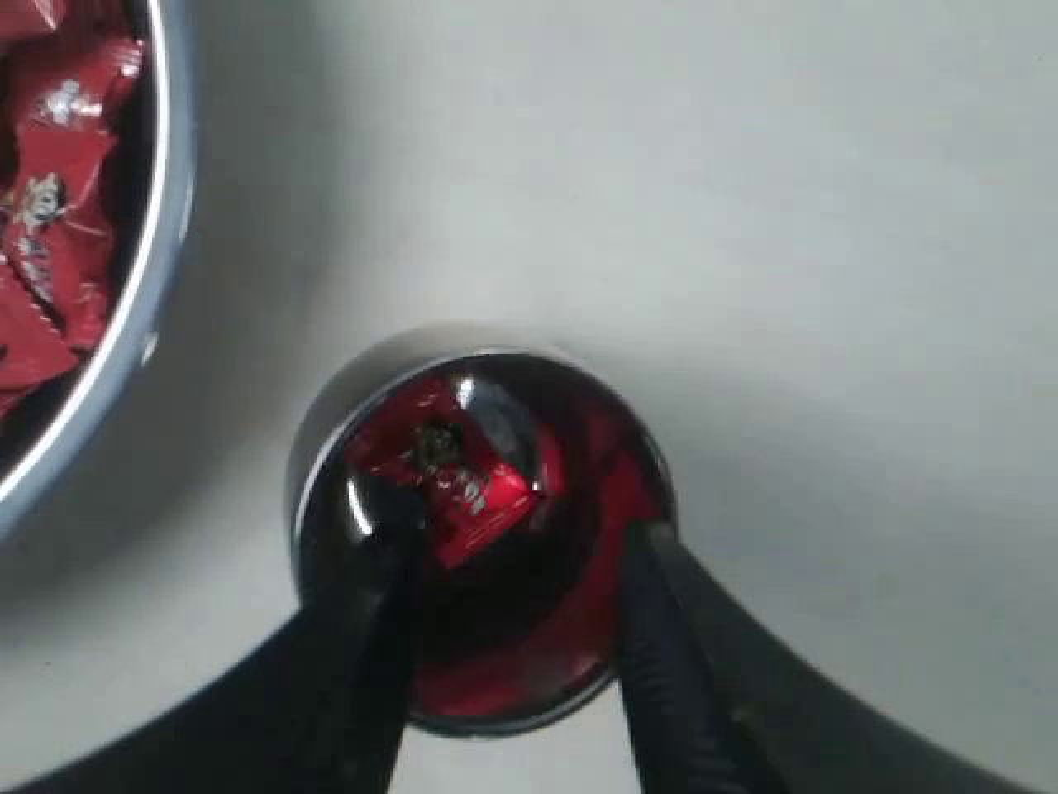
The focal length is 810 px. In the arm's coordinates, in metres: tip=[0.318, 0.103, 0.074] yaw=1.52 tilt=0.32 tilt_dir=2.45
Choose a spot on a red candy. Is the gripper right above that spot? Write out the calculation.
Red candy: pixel (57, 235)
Where the gripper would land: (460, 470)
Gap right in the picture ≈ -0.080 m
Gap up in the picture ≈ 0.050 m
Picture right, in the arm's axes = (cos(yaw), sin(yaw)) = (cos(1.52), sin(1.52)) = (0.051, 0.999)
Picture up, in the arm's axes = (-sin(yaw), cos(yaw)) = (-0.999, 0.051)
Move = gap right × picture right + gap up × picture up = -0.080 × (0.051, 0.999) + 0.050 × (-0.999, 0.051) = (-0.054, -0.077) m
Goal = tip + move = (0.318, 0.103) + (-0.054, -0.077) = (0.264, 0.026) m
Length of the move = √((-0.054)² + (-0.077)²) = 0.094 m
Lined up (within 0.02 m)? 0.094 ≥ 0.02, so no
